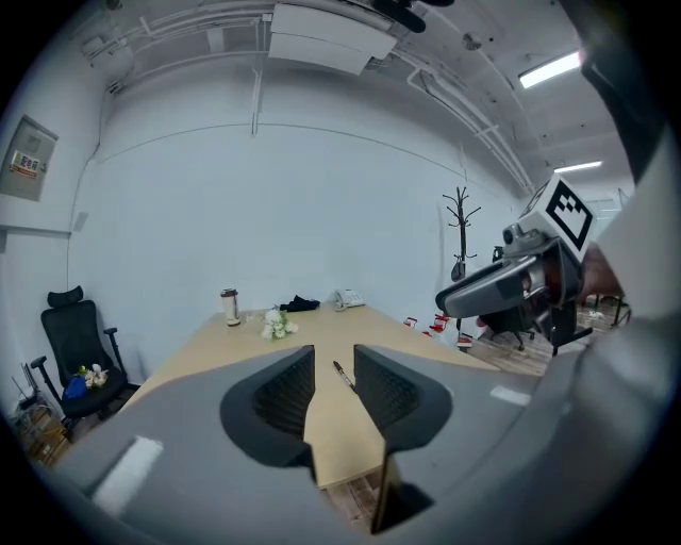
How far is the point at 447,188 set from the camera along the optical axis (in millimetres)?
1681

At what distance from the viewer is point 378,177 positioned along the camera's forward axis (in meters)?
1.300

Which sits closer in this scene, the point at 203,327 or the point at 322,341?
the point at 322,341

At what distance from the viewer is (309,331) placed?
690 millimetres

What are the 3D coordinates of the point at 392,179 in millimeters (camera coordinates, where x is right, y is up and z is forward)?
(499, 861, 1356)

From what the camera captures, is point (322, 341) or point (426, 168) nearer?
point (322, 341)

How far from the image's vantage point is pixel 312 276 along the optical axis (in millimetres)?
1126

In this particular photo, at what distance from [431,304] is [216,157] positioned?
2.333 metres

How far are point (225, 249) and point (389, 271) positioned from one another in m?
1.274

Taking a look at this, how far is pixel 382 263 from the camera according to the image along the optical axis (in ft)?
4.340

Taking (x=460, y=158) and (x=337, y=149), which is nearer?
(x=337, y=149)

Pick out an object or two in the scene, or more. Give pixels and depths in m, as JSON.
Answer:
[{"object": "black pen", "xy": [344, 376], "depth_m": 0.394}, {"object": "phone", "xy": [348, 298], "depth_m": 1.052}, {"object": "cup", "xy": [230, 304], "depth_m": 0.705}]

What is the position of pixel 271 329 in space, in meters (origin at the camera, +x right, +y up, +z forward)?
(-0.278, -0.245, 0.614)

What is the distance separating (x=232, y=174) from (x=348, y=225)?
92.8cm

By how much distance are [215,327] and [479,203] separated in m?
3.492

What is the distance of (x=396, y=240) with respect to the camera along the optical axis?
1.371 m

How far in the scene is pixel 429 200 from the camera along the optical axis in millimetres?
1543

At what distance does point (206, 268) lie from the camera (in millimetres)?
880
